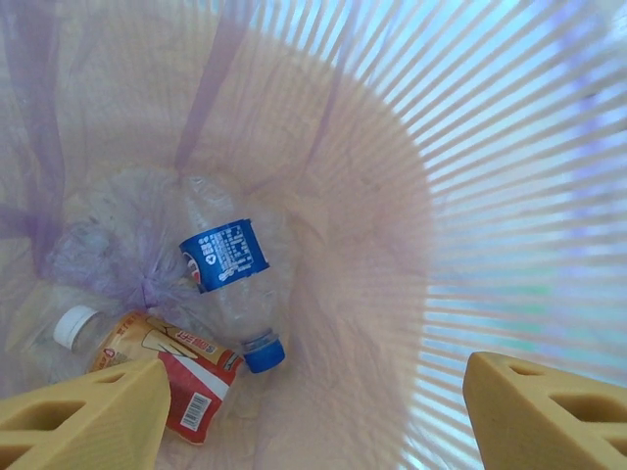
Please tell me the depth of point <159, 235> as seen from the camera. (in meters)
0.324 meters
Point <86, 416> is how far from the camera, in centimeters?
6.5 centimeters
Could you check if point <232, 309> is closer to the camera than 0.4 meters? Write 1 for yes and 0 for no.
1
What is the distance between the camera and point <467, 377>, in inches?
3.6 inches
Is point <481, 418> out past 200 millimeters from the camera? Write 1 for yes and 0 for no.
0
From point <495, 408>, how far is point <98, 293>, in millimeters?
310 millimeters
